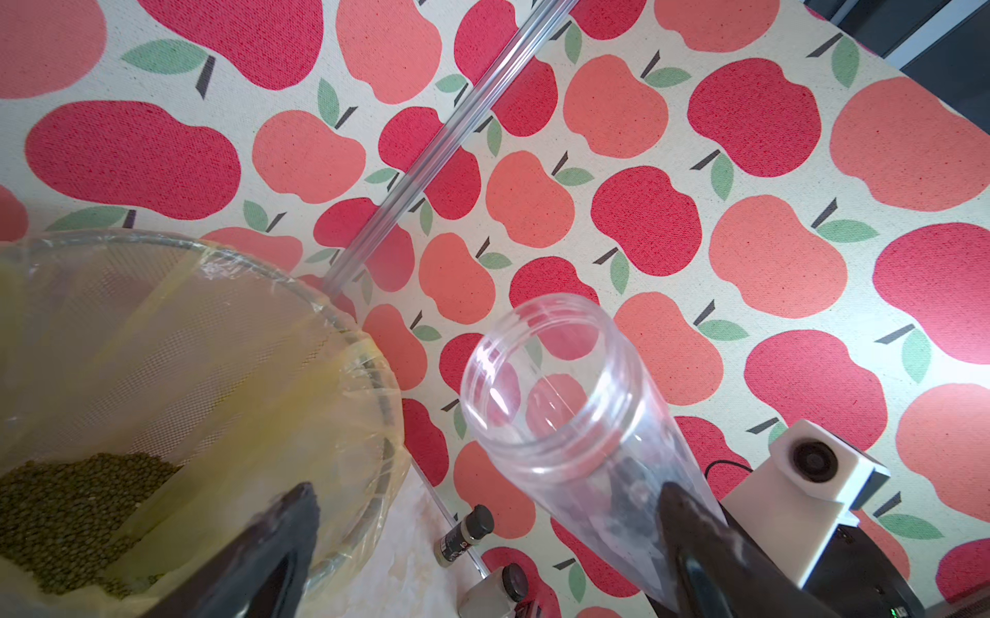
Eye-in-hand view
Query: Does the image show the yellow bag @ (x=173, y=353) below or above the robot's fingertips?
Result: Above
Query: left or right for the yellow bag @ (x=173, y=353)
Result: Left
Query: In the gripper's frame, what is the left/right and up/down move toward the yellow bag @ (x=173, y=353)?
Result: 26.0 cm left / 7.6 cm down
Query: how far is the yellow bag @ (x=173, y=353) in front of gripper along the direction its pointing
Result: ~17.5 cm
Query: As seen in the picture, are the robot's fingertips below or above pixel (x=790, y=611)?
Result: Above
